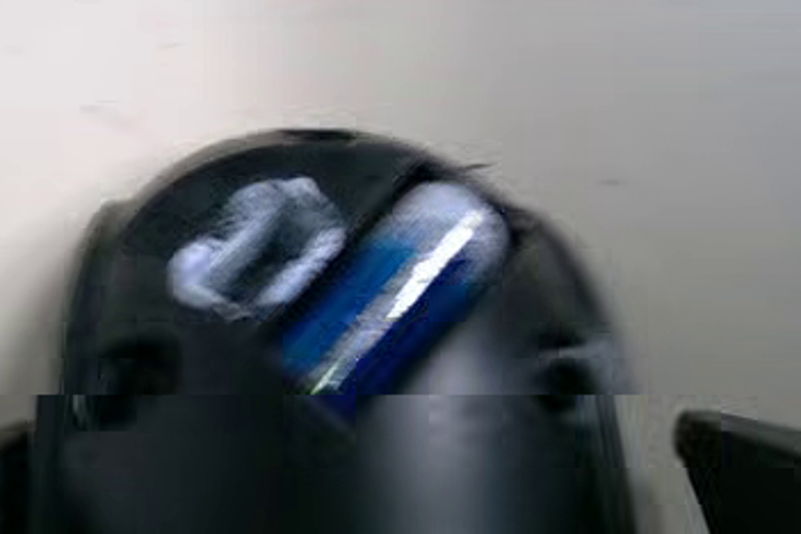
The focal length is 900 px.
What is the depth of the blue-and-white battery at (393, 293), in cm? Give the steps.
Actual span ≈ 1.2 cm
Edges: (351, 252), (437, 336)
Span in the image = √((437 - 351)² + (336 - 252)²) = 120 px
Depth = focal length × actual span / span in the image = 900 × 1.2 / 120 = 9.0 cm
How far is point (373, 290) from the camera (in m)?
0.09
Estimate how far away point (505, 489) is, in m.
0.09
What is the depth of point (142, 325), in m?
0.09
